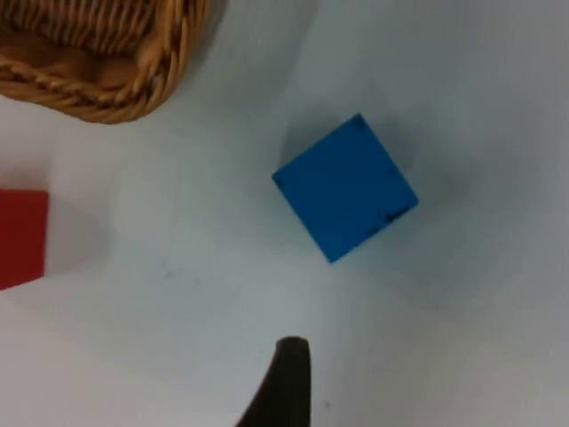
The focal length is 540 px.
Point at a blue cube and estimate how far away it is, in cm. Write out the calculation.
Position in the image: (346, 187)
Edges: (314, 144), (376, 233)
Size in the image = sqrt((376 - 314)^2 + (233 - 144)^2) = 108 px
Real size ≈ 5.1 cm
Distance = focal length * real size / size in the image = 540 * 5.1 / 108 = 25.5 cm
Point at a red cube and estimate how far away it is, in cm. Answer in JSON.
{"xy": [20, 235], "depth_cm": 27.6}
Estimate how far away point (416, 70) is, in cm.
29.8
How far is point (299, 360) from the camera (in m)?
0.10
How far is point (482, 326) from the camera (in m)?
0.30
